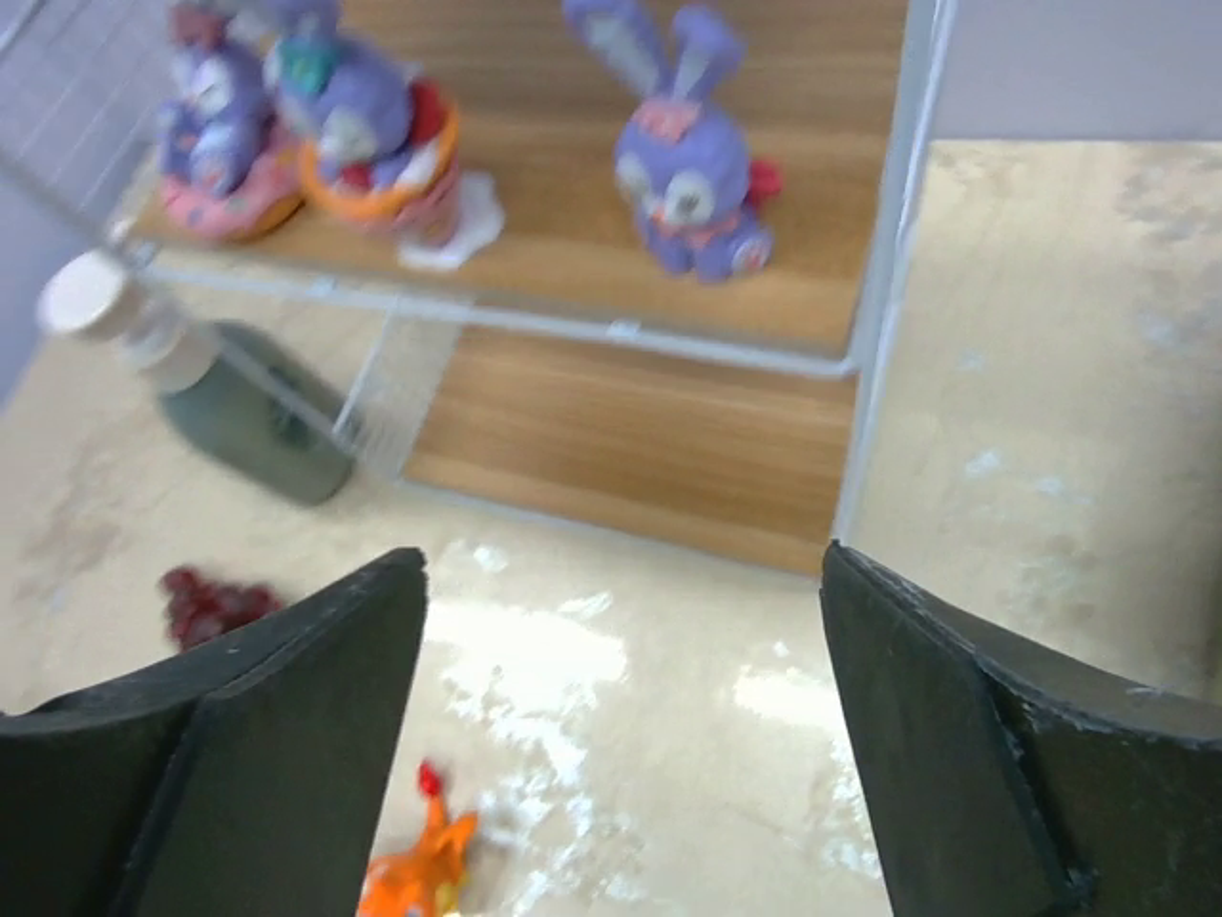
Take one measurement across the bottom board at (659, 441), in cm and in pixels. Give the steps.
Real size: about 27.5 cm
Endpoints: (438, 396), (838, 479)
Size in pixels = sqrt((838 - 438)^2 + (479 - 396)^2) = 409 px
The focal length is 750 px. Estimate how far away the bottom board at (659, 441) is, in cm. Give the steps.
Depth = focal length * real size / size in pixels = 750 * 27.5 / 409 = 50.4 cm
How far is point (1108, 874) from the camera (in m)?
0.06
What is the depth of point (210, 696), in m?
0.08
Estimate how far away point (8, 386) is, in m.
0.66
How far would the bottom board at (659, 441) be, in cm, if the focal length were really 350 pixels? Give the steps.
Depth = focal length * real size / size in pixels = 350 * 27.5 / 409 = 23.5 cm
